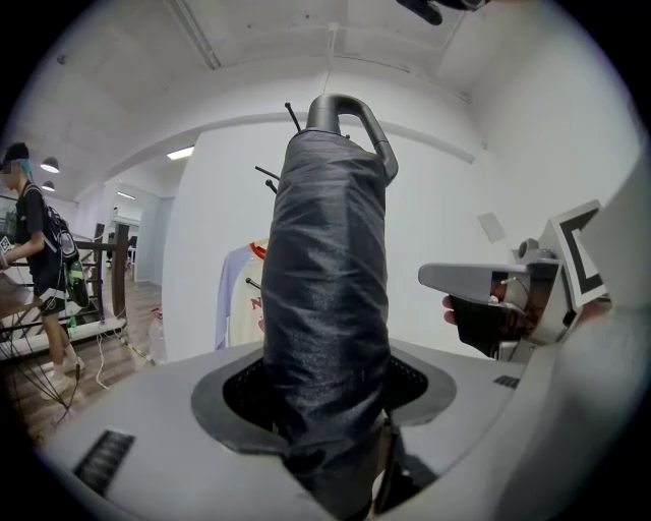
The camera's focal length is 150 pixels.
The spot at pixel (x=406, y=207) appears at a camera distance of 33.3 inches.
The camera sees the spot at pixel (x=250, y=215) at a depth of 33.7 inches.
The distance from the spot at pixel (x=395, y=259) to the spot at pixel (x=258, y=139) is 48.6 inches.
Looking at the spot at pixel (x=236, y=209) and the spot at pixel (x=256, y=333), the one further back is the spot at pixel (x=236, y=209).
